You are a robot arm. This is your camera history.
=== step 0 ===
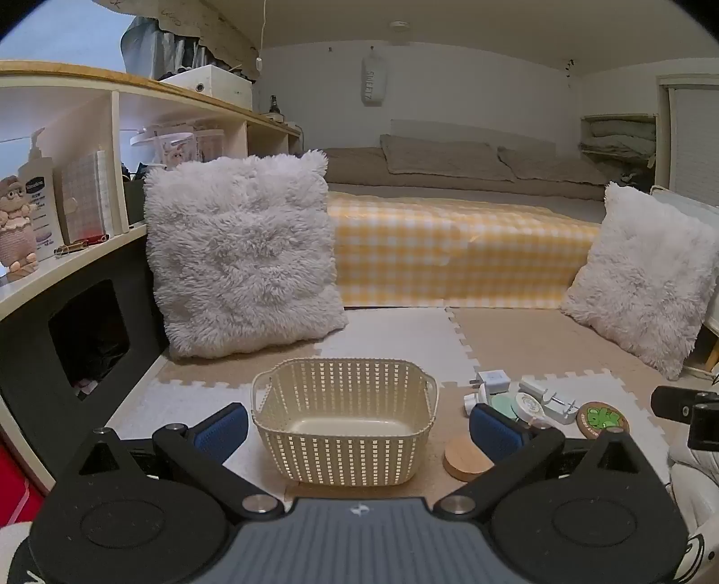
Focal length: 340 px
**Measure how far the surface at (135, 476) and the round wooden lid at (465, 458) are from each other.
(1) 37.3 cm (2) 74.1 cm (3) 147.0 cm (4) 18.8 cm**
(1) 37.3 cm

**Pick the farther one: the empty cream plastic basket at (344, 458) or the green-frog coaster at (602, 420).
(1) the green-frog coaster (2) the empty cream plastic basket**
(1) the green-frog coaster

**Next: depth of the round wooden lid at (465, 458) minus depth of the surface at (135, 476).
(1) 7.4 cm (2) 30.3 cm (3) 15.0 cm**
(2) 30.3 cm

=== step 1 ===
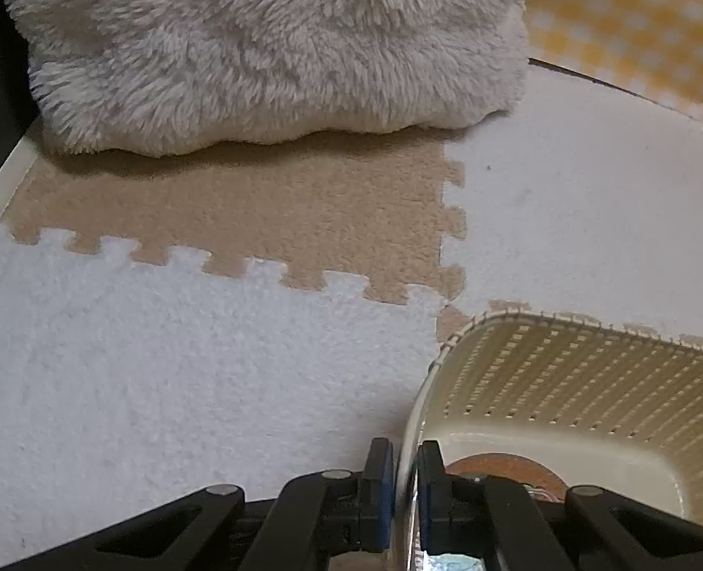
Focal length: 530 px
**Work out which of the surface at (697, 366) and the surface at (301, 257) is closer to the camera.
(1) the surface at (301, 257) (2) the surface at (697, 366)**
(2) the surface at (697, 366)

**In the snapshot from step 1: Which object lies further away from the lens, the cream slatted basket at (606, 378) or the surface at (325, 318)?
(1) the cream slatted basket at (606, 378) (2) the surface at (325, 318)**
(2) the surface at (325, 318)

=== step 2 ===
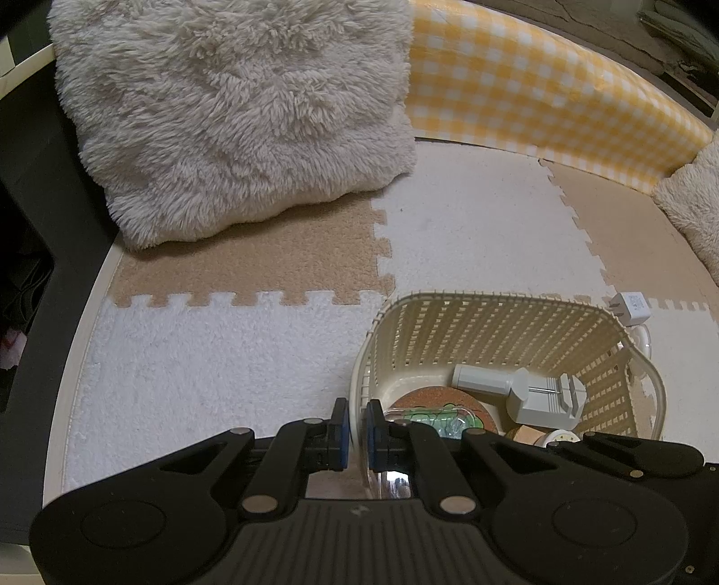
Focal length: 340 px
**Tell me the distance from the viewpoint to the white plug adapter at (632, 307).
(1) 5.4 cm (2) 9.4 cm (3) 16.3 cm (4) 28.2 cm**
(4) 28.2 cm

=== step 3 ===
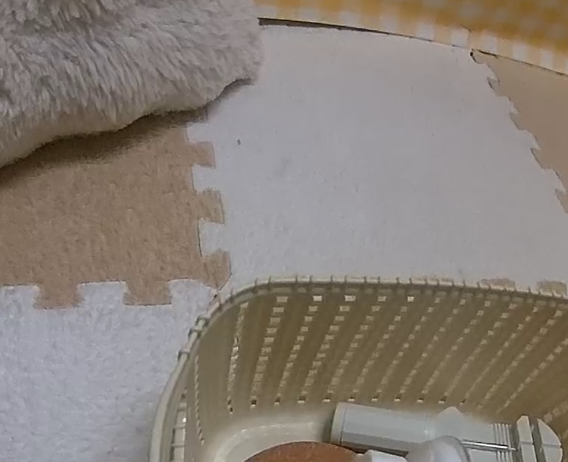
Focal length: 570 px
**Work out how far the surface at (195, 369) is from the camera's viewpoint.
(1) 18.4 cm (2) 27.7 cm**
(1) 18.4 cm

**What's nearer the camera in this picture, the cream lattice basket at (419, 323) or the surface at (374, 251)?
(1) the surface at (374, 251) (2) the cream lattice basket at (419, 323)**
(2) the cream lattice basket at (419, 323)

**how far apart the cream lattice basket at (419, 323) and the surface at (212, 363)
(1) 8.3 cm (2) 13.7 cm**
(1) 8.3 cm

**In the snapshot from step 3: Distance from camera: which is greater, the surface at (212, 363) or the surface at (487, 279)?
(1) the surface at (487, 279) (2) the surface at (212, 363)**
(1) the surface at (487, 279)

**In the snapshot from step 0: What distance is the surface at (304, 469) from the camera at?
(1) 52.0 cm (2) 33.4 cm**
(2) 33.4 cm

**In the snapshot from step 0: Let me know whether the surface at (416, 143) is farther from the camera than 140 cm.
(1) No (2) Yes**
(2) Yes

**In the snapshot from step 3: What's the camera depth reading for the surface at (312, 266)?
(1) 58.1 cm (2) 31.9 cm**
(2) 31.9 cm

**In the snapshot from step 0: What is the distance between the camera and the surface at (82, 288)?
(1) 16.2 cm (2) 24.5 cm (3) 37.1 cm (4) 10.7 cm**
(3) 37.1 cm

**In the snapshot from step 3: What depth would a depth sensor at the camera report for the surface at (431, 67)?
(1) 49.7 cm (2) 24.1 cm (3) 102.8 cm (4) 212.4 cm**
(1) 49.7 cm

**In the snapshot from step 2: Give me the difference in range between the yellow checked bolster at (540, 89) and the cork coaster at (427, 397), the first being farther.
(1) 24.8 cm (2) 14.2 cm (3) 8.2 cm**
(3) 8.2 cm

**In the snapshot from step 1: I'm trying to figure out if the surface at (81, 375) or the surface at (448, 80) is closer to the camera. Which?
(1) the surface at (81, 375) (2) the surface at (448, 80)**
(1) the surface at (81, 375)

